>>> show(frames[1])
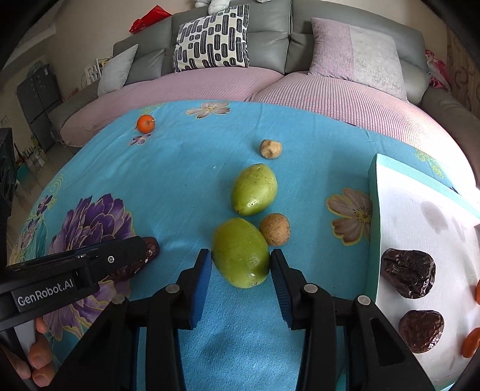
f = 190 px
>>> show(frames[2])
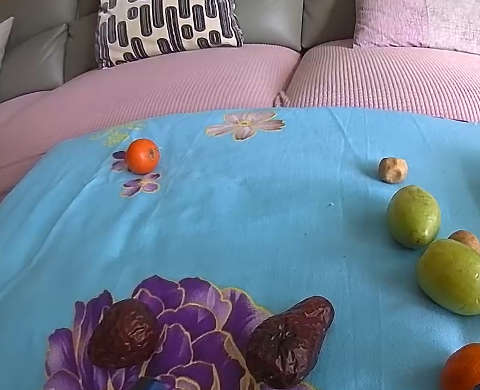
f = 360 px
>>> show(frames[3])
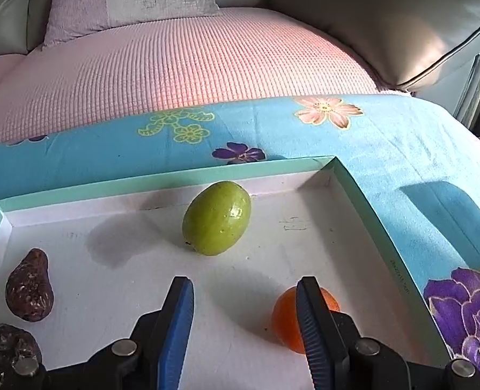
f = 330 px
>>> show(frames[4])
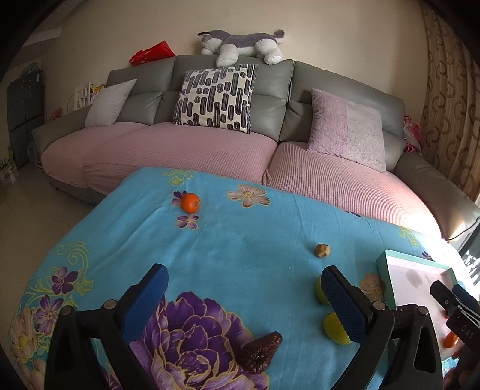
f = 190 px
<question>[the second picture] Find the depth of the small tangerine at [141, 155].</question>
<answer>13.9 inches.</answer>
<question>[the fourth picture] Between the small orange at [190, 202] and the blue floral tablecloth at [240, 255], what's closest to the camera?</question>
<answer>The blue floral tablecloth.</answer>
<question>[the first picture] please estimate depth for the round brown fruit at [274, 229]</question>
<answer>5.1 inches.</answer>
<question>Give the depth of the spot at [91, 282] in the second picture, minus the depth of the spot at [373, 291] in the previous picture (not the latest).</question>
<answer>1.5 inches.</answer>
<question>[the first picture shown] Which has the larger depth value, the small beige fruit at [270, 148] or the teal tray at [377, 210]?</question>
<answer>The small beige fruit.</answer>
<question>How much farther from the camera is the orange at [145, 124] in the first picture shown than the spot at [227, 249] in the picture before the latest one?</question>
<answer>1.9 inches.</answer>
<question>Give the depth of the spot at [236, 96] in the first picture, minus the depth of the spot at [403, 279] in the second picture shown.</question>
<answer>8.9 inches.</answer>
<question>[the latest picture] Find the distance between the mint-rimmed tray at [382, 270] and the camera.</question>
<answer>9.4 inches.</answer>
